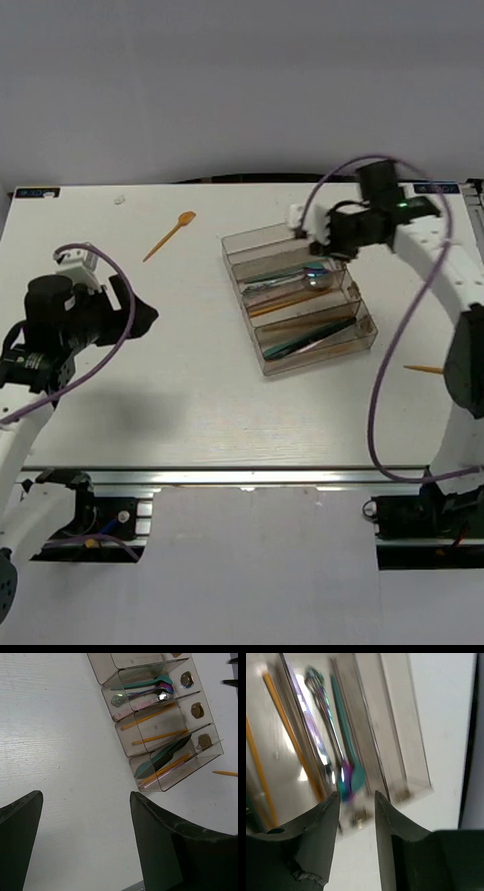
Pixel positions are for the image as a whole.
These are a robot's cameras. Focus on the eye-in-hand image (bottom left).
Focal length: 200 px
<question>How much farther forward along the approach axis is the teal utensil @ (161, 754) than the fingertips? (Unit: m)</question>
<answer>0.237 m</answer>
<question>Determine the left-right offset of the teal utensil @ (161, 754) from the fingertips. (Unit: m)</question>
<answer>right: 0.163 m</answer>
